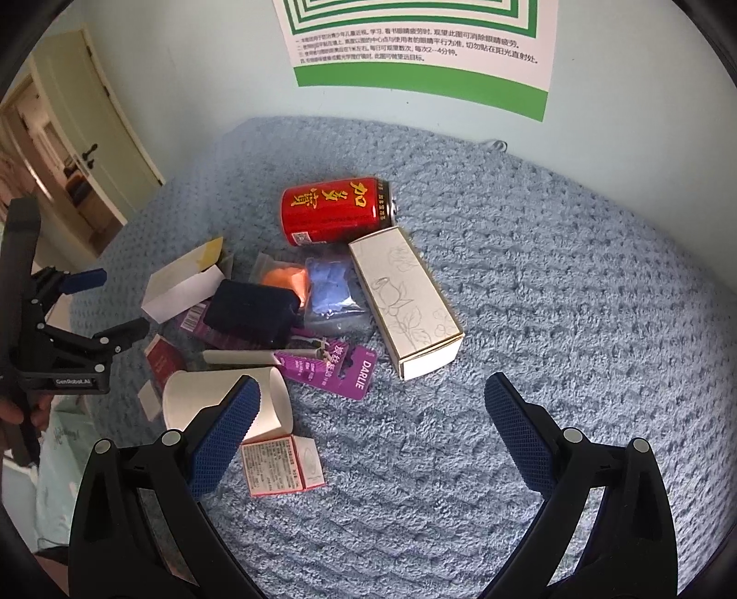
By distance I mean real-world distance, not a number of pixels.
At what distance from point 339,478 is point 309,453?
0.034m

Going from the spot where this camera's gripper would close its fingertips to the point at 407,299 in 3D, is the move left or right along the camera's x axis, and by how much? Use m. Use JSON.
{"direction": "right", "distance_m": 0.024}

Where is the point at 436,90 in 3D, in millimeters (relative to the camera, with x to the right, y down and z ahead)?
(102, -334, 351)

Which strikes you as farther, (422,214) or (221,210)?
(221,210)

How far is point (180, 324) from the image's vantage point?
274 millimetres

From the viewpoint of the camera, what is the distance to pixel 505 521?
0.477ft

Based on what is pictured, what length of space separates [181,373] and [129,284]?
29.6 centimetres

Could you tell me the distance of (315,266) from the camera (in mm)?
252

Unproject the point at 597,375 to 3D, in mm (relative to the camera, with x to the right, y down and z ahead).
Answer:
(200, 67, 186)

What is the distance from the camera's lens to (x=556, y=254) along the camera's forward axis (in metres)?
0.257

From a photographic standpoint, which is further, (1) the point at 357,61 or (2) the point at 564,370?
(1) the point at 357,61

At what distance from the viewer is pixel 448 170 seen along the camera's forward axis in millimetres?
346

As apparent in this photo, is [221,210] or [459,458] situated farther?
[221,210]

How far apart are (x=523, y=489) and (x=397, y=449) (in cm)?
10.6

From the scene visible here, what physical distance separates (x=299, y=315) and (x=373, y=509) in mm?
179

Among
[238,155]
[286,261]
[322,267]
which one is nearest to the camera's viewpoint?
[322,267]

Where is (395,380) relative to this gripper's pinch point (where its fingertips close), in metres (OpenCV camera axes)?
(0.017, 0.027, 0.091)

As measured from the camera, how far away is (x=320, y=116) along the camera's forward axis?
0.505 m

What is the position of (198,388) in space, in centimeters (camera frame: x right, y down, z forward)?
(-12.6, 6.3, 17.0)

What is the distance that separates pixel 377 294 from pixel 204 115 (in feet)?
3.419

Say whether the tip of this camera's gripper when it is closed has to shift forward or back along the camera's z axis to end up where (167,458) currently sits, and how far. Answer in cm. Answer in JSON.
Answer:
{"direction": "back", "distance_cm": 7.6}

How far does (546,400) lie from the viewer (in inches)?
7.42

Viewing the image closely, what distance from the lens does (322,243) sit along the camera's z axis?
0.302m

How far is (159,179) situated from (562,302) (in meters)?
2.510

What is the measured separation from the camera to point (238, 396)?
9.4 centimetres

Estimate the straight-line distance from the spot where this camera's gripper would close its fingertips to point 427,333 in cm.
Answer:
6.5

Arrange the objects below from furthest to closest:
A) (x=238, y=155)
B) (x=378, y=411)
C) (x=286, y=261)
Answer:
(x=238, y=155)
(x=286, y=261)
(x=378, y=411)
